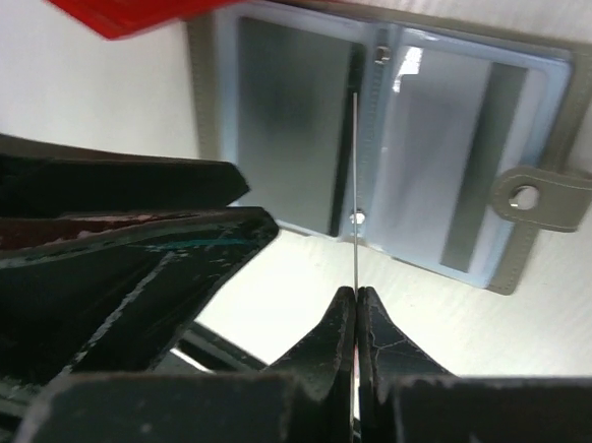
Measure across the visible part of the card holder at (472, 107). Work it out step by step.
True size ~ 16.1 cm
Opposite edges: (196, 107), (561, 172)
Size in pixels = sqrt((561 - 196)**2 + (172 - 107)**2) = 371 px
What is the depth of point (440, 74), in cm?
16.2
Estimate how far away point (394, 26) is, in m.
0.16
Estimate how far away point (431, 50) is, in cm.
16.0
